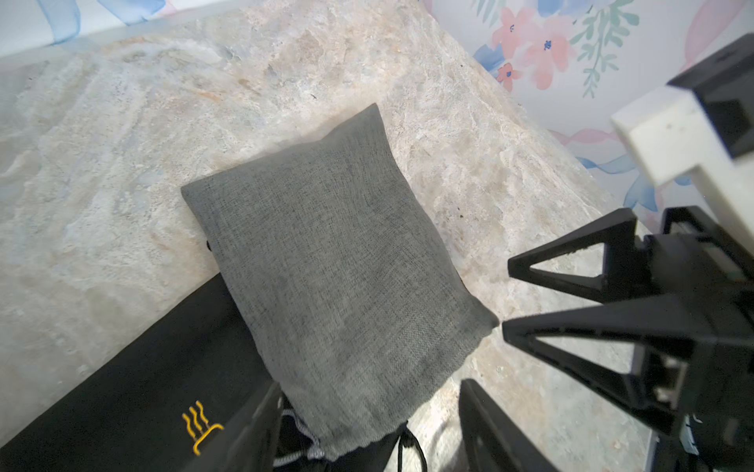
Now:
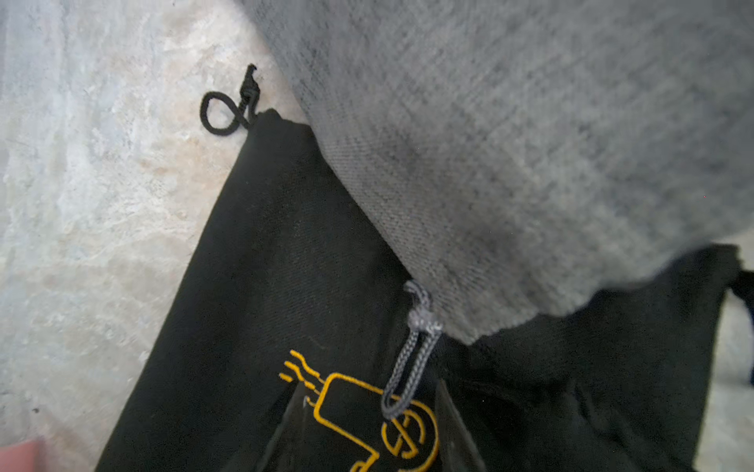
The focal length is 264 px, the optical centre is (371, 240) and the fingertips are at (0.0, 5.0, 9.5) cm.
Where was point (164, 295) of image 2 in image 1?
[123, 331]
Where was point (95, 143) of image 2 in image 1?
[122, 202]
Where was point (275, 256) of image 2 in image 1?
[215, 340]
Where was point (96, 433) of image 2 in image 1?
[7, 416]
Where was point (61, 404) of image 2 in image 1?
out of view
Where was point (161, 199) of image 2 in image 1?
[154, 265]
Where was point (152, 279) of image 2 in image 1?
[119, 316]
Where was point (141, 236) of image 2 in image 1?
[126, 282]
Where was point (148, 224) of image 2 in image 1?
[136, 277]
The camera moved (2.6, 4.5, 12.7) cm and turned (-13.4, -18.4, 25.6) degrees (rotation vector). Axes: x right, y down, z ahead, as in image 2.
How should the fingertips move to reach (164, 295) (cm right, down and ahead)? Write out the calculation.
Match in image 1: (123, 331)
Lens distortion: small
With the camera's turn undone = (123, 331) rotated by (13.4, 18.4, -25.6) degrees = (292, 315)
Disparity in x = 292 - 164 = 128 px
Pixels from centre = 292 - 371 = -79 px
Depth = (focal length · move right - pixels from centre · move ahead) / disparity = (264 · 2.6 - (-79) · 12.7) / 128 = (686.4 - (-1003.3)) / 128 = 1689.7 / 128 = 13.2 cm
Right of the camera ≈ -10.4 cm
Down from the camera ≈ 2.6 cm
Offset = (right, down, depth) - fingertips = (-10.4, 2.6, 13.2) - (0.0, 5.0, 9.5) = (-10.4, -2.4, 3.7) cm
Between the fingers? no
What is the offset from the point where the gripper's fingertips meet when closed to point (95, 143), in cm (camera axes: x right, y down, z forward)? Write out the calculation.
Match in image 1: (122, 202)
Lens distortion: small
With the camera's turn undone = (122, 202) rotated by (13.4, 18.4, -25.6) degrees = (239, 229)
Disparity in x = 239 - 95 = 144 px
Pixels from centre = 239 - 371 = -132 px
Depth = (focal length · move right - pixels from centre · move ahead) / disparity = (264 · 2.6 - (-132) · 12.7) / 144 = (686.4 - (-1676.4)) / 144 = 2362.8 / 144 = 16.4 cm
Right of the camera ≈ -17.2 cm
Down from the camera ≈ -5.7 cm
Offset = (right, down, depth) - fingertips = (-17.2, -5.7, 16.4) - (0.0, 5.0, 9.5) = (-17.2, -10.7, 6.9) cm
Between the fingers? no
